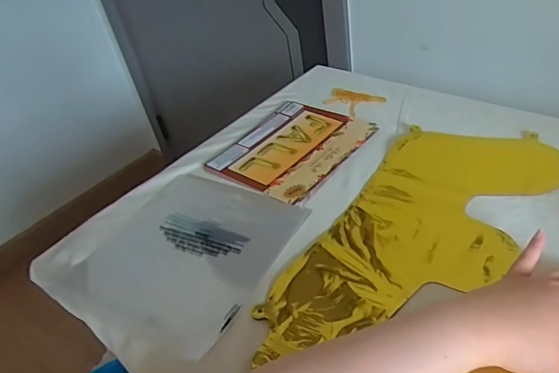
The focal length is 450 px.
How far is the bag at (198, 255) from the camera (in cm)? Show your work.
Opposite edges: (93, 315), (310, 211)
True span ≈ 26.8 cm
Apparent span = √((310 − 93)² + (315 − 211)²) = 241 px
Distance = focal length × true span ÷ apparent span = 450 × 26.8 ÷ 241 = 50.0 cm
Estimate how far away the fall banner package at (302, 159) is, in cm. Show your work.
Opposite edges: (205, 166), (378, 128)
True span ≈ 25.1 cm
Apparent span = √((378 − 205)² + (166 − 128)²) = 177 px
Distance = focal length × true span ÷ apparent span = 450 × 25.1 ÷ 177 = 63.8 cm
